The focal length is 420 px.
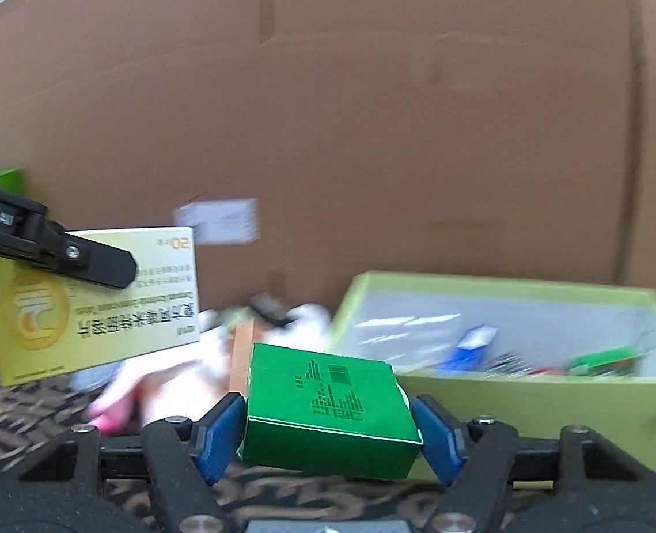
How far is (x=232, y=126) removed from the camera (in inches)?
15.09

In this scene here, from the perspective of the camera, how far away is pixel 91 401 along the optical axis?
33.3 centimetres

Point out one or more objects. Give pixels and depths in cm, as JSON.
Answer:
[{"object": "open light-green tray box", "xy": [551, 414], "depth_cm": 22.0}, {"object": "green box", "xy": [329, 414], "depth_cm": 11.7}]

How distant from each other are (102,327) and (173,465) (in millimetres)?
137

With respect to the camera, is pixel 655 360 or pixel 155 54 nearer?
pixel 655 360

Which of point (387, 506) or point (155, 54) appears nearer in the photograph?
point (387, 506)

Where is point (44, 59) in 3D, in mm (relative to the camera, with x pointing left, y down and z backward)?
(342, -260, -395)

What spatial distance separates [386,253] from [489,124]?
0.151 metres

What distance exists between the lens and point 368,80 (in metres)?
0.349

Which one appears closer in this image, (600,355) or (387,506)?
(387,506)

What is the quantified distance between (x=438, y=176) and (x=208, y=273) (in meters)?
0.246

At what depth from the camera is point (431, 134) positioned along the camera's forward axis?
35.5 cm

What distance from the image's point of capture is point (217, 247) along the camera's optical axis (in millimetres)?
423

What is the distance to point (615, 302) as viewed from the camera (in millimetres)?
336

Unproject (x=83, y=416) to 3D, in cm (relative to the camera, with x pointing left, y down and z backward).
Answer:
(21.2, 12.7, -31.2)

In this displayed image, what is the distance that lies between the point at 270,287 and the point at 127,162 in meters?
0.206

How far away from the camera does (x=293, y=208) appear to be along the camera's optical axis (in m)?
0.397

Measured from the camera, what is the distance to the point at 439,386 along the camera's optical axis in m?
0.231
